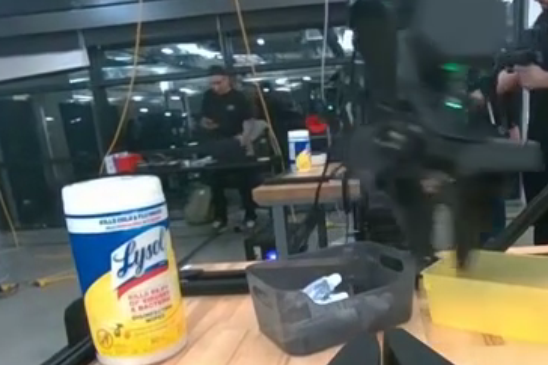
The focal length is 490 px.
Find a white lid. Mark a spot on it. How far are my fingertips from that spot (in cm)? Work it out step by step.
Where the fingertips would meet: pixel (384, 340), depth ≈ 11.0 cm
White lid: pixel (110, 195), depth ≈ 53.1 cm
Forward = object depth - fingertip depth = 53.1 - 11.0 = 42.1 cm
Right of the fingertips ≈ -26.0 cm
Down from the fingertips ≈ -8.4 cm
Distance = √(forward² + right² + down²) = √(42.1² + (-26.0)² + (-8.4)²) = 50.2 cm
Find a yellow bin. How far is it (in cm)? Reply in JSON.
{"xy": [518, 297], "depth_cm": 54.7}
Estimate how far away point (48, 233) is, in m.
4.867
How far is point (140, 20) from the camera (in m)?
4.557
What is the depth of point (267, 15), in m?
4.539
